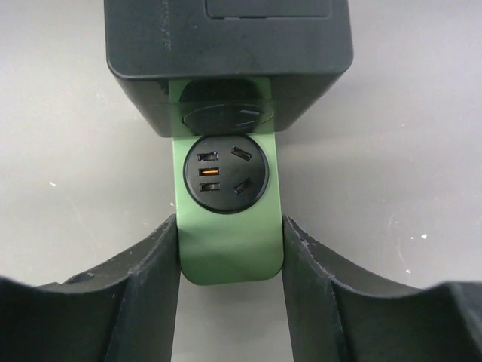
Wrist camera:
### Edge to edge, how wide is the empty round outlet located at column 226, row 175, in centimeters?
3.5 centimeters

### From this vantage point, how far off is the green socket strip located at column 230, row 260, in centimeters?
12.7 centimeters

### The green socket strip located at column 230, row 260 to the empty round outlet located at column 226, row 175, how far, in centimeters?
3.7 centimeters

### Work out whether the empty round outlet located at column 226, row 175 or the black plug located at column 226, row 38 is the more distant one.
The empty round outlet

